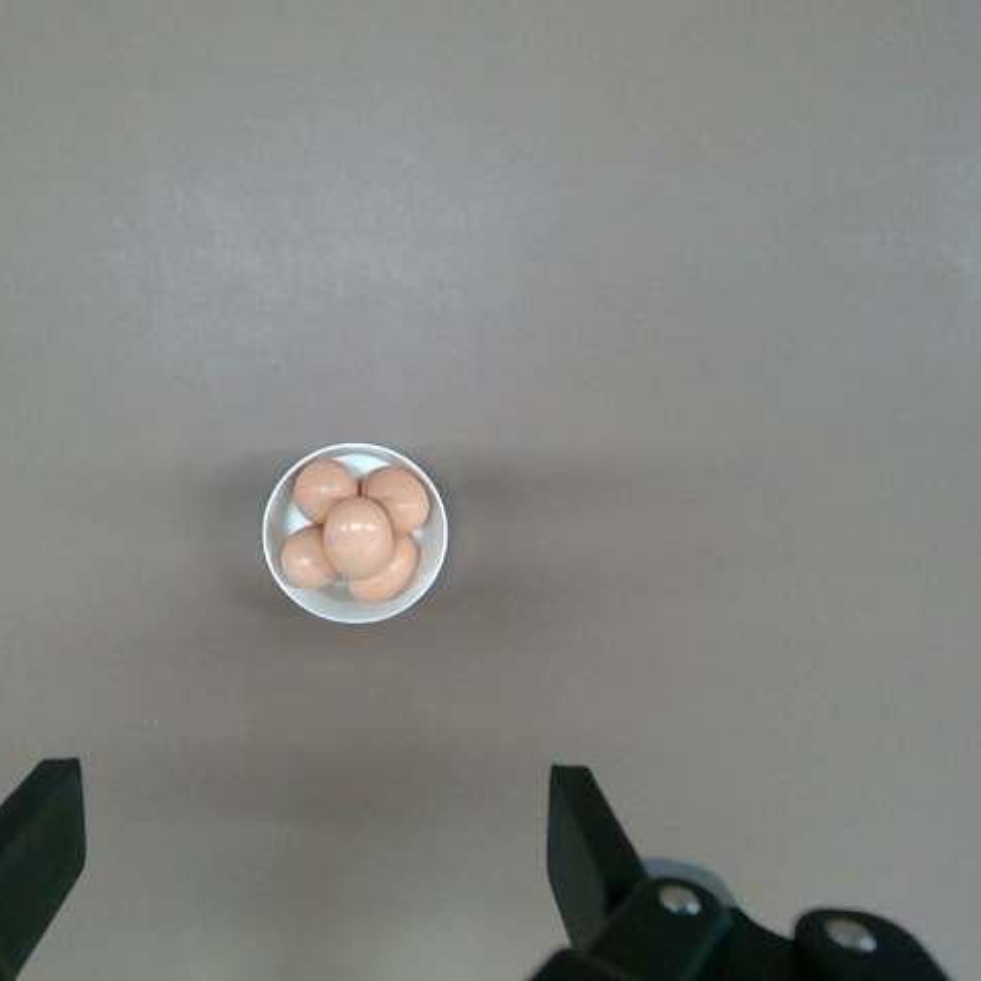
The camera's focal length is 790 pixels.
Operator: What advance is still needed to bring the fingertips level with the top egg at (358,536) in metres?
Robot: Around 0.326 meters to go.
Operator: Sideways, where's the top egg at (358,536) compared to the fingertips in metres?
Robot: From here, 0.004 meters to the right.
